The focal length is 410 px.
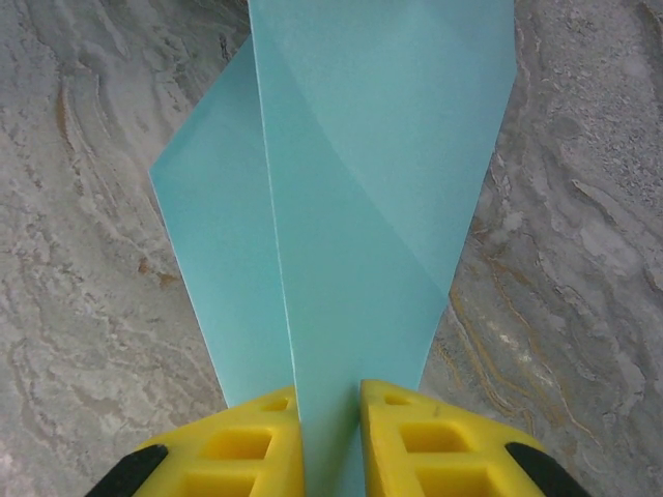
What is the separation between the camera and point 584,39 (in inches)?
6.99

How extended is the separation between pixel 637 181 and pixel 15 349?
0.213 meters

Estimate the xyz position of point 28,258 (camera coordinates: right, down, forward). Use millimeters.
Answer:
(-83, 3, 110)

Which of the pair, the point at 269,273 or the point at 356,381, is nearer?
the point at 356,381

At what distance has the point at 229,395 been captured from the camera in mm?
106

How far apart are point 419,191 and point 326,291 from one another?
5.1 centimetres

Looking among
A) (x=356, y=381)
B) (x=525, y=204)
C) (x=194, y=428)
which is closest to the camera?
(x=194, y=428)

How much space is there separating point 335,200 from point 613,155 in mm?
130

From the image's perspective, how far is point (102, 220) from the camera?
0.116m

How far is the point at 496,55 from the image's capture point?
15.8 centimetres

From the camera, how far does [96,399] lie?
0.333 feet

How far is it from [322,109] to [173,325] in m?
0.070

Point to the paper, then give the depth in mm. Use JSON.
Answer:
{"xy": [363, 207], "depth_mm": 103}

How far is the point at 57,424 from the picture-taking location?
3.87 inches

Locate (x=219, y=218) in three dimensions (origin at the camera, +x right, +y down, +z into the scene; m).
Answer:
(-0.034, -0.009, 0.120)

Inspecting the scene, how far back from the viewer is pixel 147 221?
11.9cm

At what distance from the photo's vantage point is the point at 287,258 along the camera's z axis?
0.270 feet

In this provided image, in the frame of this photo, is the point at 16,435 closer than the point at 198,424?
No
